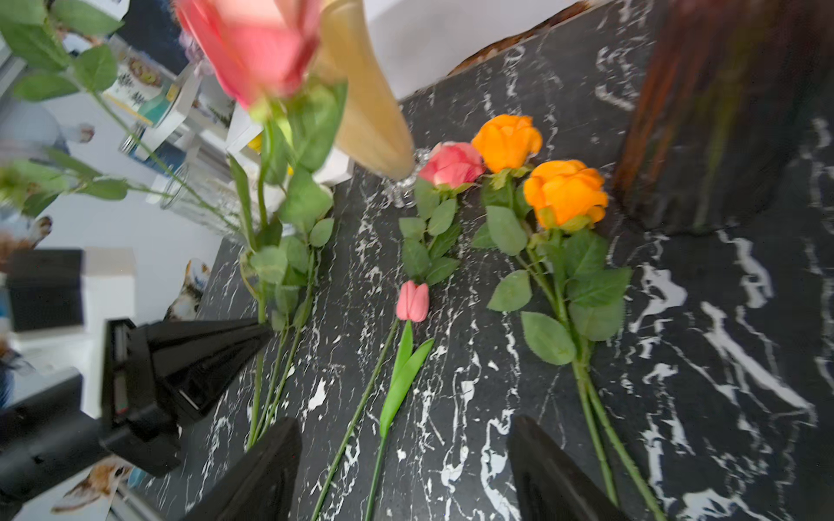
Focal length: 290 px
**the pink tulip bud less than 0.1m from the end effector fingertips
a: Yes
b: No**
b

